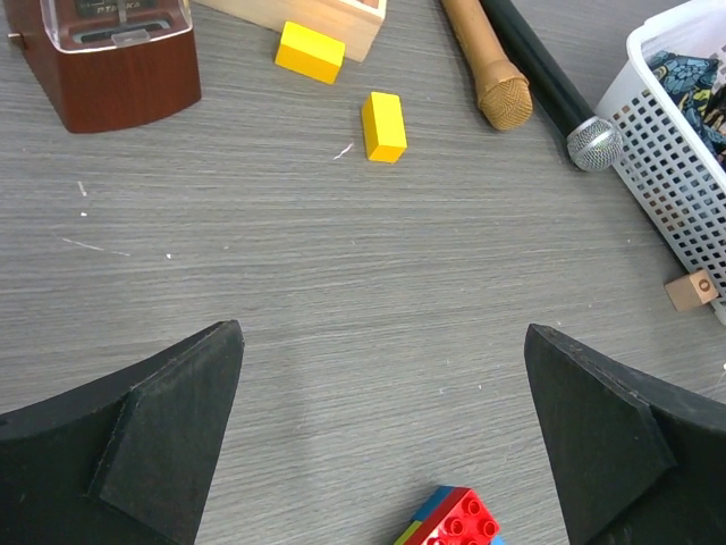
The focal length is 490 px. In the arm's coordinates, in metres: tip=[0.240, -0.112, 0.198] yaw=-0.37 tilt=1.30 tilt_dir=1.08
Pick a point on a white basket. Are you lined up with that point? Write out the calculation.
White basket: pixel (722, 243)
Spot straight below the gripper: (265, 410)
Gap right in the picture ≈ 0.400 m
Gap up in the picture ≈ 0.166 m
Picture right, in the arm's axes = (cos(yaw), sin(yaw)) = (cos(-0.37), sin(-0.37)) = (0.932, -0.362)
Picture up, in the arm's axes = (-sin(yaw), cos(yaw)) = (0.362, 0.932)
Move = gap right × picture right + gap up × picture up = 0.400 × (0.932, -0.362) + 0.166 × (0.362, 0.932) = (0.433, 0.010) m
Target = tip + move = (0.240, -0.112) + (0.433, 0.010) = (0.673, -0.102) m
Length of the move = √(0.433² + 0.010²) = 0.433 m
Lined up (within 0.02 m)? 0.433 ≥ 0.02, so no
